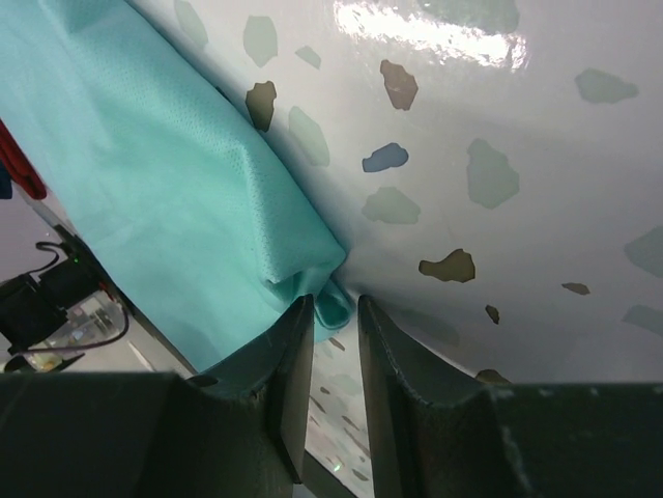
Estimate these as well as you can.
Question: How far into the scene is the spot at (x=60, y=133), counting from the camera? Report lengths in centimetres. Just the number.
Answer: 20

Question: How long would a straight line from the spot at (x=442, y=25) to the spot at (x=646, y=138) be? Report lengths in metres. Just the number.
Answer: 0.04

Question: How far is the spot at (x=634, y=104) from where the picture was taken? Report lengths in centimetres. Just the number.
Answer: 6

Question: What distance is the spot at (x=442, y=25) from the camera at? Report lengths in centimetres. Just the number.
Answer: 7

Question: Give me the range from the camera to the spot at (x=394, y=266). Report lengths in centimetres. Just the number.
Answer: 13

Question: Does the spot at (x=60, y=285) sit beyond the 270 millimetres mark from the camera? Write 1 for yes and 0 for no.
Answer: 1

